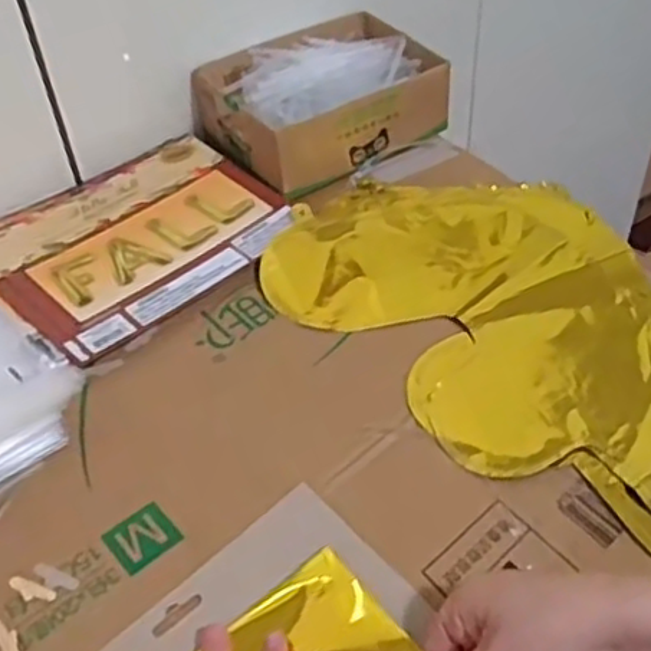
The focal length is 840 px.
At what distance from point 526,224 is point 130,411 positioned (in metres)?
0.324

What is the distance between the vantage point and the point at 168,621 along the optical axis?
1.561 feet

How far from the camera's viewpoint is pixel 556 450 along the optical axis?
1.716ft

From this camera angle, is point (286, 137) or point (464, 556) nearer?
point (464, 556)

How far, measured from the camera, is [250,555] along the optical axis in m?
0.496

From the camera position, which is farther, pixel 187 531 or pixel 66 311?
pixel 66 311

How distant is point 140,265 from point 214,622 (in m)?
0.280

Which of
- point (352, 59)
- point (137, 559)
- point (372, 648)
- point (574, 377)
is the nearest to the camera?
point (372, 648)

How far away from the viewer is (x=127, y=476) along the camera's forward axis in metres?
0.538

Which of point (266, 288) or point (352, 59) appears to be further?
point (352, 59)

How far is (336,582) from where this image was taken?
18.51 inches

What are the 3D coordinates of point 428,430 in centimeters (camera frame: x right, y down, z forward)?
(6.7, 6.6, 53.9)

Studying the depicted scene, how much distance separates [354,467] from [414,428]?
0.046 m

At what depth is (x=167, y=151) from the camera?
0.744 m

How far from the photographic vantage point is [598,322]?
584 mm

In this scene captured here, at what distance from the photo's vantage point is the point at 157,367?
0.594 metres

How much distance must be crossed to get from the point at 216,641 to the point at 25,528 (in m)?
0.137

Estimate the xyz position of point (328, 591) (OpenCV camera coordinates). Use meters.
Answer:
(0.004, 0.141, 0.467)

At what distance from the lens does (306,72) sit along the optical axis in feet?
2.338

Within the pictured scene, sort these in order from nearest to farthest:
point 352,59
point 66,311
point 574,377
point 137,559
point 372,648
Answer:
point 372,648, point 137,559, point 574,377, point 66,311, point 352,59

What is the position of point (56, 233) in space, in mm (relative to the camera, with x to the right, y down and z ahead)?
(-202, -72, 681)

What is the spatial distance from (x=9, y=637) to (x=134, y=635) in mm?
62

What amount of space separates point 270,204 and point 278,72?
119mm
